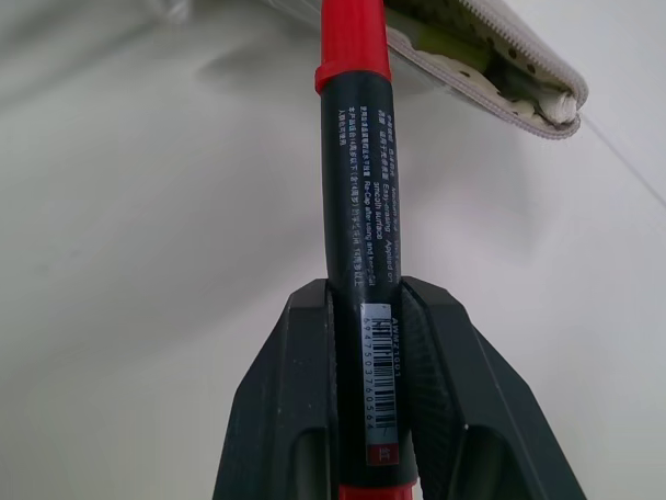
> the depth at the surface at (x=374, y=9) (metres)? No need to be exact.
0.10 m.
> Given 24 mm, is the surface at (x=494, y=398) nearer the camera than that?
No.
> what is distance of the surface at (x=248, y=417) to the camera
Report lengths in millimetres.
60 mm.
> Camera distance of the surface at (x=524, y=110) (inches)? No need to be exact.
6 in.
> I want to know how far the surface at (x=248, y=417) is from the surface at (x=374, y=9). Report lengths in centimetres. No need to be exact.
9 cm.
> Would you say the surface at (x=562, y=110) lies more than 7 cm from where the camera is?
Yes.
